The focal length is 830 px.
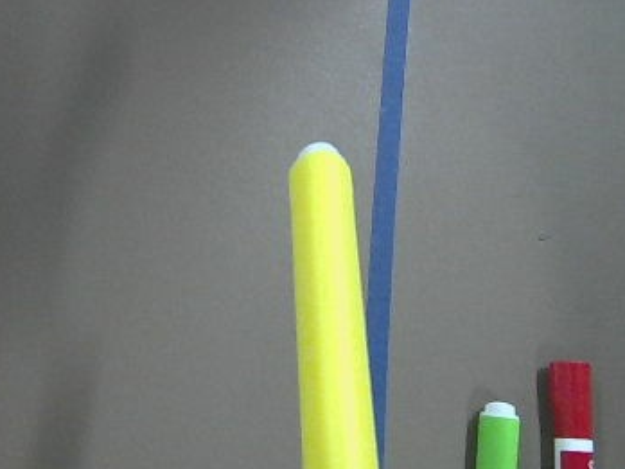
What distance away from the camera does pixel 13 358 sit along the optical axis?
299mm

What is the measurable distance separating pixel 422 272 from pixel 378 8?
121mm

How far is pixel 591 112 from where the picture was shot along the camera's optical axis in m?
0.416

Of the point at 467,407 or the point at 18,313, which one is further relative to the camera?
the point at 467,407

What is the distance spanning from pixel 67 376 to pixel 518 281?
0.204 meters

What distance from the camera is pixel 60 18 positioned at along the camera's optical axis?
326 millimetres

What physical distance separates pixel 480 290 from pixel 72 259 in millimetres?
178

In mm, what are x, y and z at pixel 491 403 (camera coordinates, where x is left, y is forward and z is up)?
(-77, 360, -73)

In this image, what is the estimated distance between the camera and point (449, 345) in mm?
366

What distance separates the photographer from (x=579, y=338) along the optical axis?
0.392m

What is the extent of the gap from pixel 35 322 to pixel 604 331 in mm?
259

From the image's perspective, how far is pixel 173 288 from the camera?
1.066ft

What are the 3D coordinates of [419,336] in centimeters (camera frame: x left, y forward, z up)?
(-4.6, 36.1, -4.4)

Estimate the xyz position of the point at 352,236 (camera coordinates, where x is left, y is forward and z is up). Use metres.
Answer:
(-0.009, 0.190, 0.000)

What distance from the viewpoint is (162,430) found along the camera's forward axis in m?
0.314

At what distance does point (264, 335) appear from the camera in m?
0.335

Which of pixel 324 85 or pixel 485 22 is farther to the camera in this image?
pixel 485 22

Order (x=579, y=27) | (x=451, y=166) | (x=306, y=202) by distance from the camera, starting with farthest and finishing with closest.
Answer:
(x=579, y=27), (x=451, y=166), (x=306, y=202)

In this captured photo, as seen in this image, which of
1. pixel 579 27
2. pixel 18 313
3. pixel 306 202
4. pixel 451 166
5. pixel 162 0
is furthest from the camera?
pixel 579 27

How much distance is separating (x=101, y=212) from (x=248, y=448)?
0.355 feet

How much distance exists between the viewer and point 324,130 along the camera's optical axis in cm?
36.0

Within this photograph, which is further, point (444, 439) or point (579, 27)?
point (579, 27)
